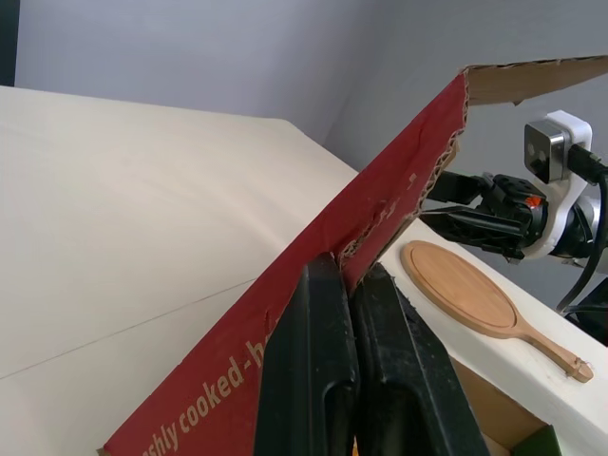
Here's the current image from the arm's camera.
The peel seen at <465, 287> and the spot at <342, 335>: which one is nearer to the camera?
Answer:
the spot at <342, 335>
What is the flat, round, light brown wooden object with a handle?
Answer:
It is a round wooden board with a handle, like a cutting board or pizza peel.
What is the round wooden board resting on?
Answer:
The white tabletop
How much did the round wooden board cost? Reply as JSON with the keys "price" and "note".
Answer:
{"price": null, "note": "The photo doesn't show what the board cost, so I can't tell."}
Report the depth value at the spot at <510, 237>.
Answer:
27.5 centimetres
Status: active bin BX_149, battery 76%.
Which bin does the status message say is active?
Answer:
BX_149
